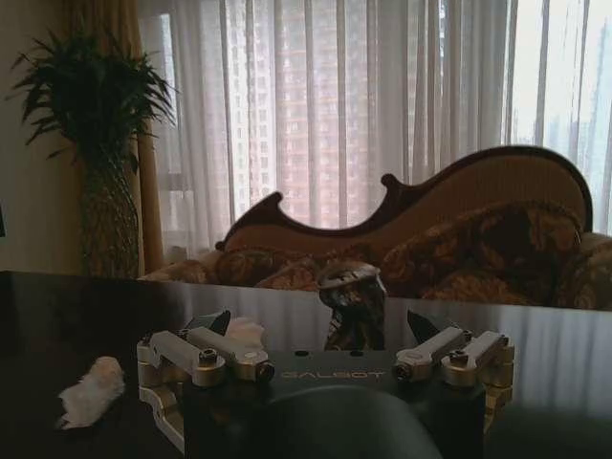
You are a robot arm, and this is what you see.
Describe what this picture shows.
A robot gripper is over a dark, shiny table with crumpled white pieces and a dark patterned item on it, with an ornate sofa, a leafy plant and sheer curtains behind.
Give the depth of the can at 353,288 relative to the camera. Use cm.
approx. 29 cm
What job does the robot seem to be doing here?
It seems to be clearing litter off a tabletop.
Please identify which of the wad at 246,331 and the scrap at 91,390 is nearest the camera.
the scrap
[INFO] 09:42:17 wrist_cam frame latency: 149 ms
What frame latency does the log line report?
The log line reports a frame latency of 149 ms.
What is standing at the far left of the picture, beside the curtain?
It is a tall green leafy plant with woven-looking stems.
